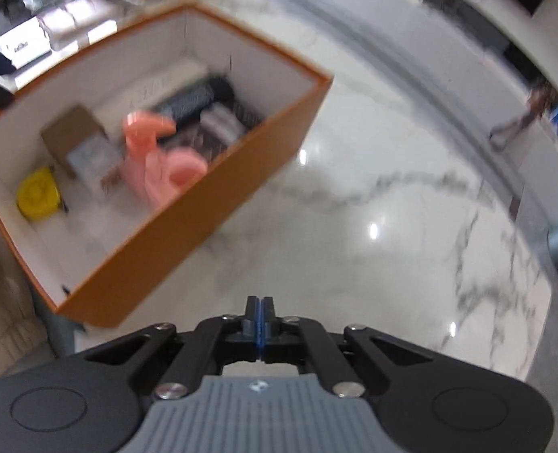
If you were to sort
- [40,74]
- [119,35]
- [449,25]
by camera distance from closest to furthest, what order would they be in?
[40,74] → [119,35] → [449,25]

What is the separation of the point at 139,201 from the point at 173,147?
0.070m

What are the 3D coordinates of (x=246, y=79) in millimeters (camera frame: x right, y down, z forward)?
(-36, -173, 323)

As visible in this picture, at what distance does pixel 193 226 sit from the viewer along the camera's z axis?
234 mm

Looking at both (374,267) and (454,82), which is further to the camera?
(454,82)

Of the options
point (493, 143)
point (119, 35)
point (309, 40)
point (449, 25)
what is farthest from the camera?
point (493, 143)

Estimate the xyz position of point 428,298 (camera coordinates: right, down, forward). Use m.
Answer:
(0.181, 0.086, 0.325)

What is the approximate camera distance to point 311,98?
9.57 inches

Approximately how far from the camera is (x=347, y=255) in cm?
32.1

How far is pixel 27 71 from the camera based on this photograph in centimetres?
31.8

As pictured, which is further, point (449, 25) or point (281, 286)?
point (449, 25)

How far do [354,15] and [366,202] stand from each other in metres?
1.683

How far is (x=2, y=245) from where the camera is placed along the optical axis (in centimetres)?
21.1

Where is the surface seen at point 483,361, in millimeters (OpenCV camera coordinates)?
(281, 180, 311)

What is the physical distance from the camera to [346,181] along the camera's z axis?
36.2cm

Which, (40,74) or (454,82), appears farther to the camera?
(454,82)

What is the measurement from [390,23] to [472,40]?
47.3cm

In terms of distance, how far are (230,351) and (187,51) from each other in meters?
0.388

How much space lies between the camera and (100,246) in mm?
256

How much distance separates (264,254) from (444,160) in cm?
34.6

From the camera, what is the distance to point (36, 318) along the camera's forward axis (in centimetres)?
22.6

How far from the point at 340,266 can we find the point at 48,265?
0.288m

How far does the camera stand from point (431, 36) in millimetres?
1214
